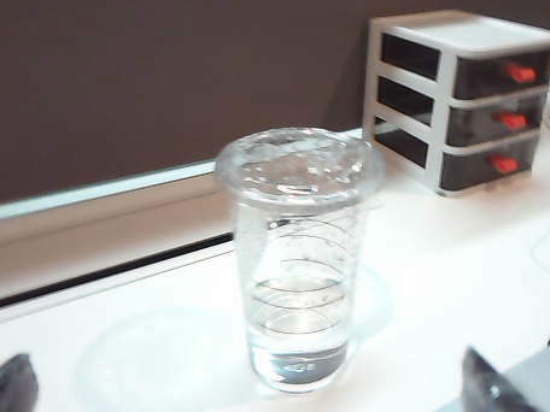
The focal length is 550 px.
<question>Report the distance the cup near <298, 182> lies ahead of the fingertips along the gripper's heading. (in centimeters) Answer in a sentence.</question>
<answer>Ignoring sideways offset, the cup near <298, 182> is ahead of the fingertips along the gripper's axis by 17.7 cm.</answer>
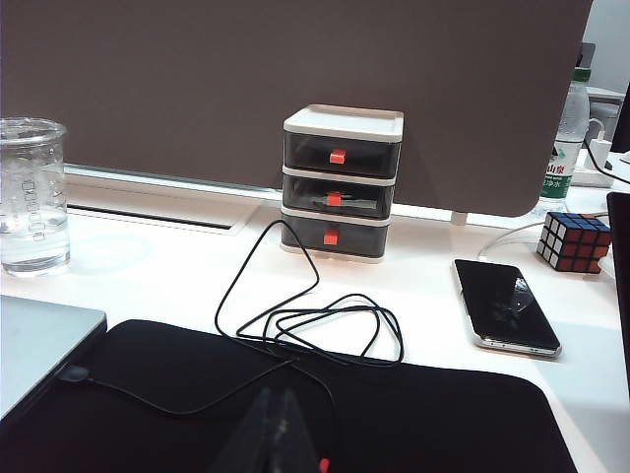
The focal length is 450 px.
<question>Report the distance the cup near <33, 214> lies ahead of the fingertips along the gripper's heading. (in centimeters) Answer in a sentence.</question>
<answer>Ignoring sideways offset, the cup near <33, 214> is ahead of the fingertips along the gripper's axis by 31.7 cm.</answer>
